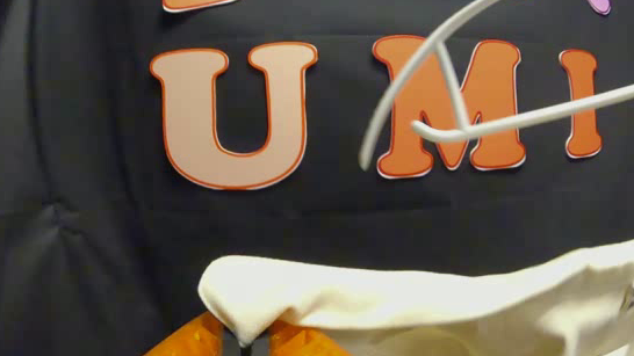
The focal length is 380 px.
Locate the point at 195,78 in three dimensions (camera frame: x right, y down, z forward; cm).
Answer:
(-21.1, -19.8, 60.4)

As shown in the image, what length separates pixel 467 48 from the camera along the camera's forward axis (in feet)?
2.202

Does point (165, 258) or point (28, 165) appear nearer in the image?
point (28, 165)

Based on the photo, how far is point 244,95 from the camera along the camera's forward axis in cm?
62.9

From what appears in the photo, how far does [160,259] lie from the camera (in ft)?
2.196

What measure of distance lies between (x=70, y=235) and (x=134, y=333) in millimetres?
290

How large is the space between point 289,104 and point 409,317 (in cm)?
53.2

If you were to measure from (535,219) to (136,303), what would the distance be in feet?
2.892

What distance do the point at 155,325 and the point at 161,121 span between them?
51.0 cm

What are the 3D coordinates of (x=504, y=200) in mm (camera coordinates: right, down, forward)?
(413, 66, 741)

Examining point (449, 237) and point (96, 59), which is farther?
point (449, 237)

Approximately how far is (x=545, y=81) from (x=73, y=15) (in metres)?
1.024

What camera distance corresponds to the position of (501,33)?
68.1 centimetres

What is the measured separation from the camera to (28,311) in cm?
46.4

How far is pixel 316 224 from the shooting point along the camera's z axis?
0.673m

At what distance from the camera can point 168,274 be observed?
2.211 ft

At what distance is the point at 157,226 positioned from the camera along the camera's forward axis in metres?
0.656

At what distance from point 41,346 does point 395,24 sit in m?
0.955

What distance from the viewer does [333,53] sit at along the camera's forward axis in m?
0.633

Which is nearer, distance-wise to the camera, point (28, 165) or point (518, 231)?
point (28, 165)

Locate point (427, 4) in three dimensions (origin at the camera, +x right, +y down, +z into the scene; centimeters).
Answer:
(24.6, -39.1, 66.5)
